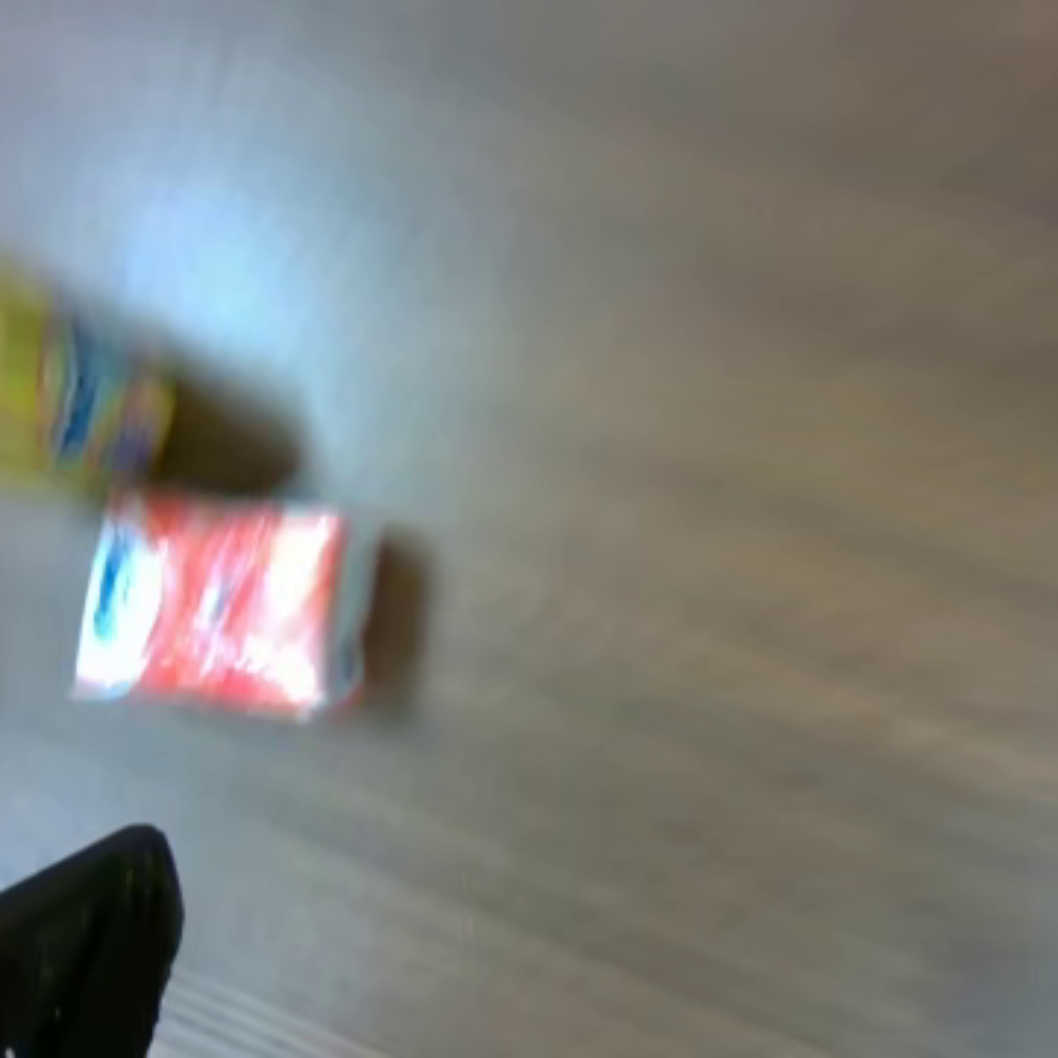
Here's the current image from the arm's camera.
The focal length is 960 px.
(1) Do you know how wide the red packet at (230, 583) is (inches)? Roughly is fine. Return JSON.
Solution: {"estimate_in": 3}
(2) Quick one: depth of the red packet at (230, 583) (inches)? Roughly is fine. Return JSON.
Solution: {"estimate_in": 10}
